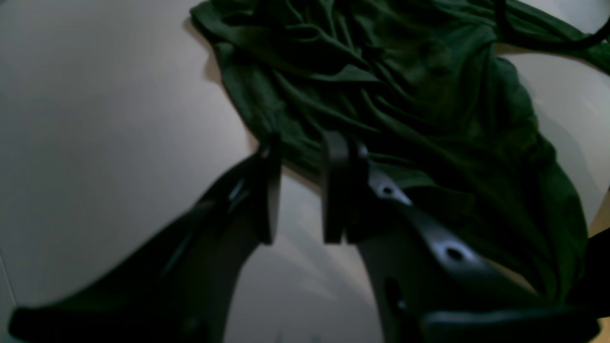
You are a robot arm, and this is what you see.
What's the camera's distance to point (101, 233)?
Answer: 17.2 centimeters.
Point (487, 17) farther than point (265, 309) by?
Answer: 17.9 centimeters.
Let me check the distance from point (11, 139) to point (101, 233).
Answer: 10.8 centimeters.
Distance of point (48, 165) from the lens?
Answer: 18.6 centimeters.
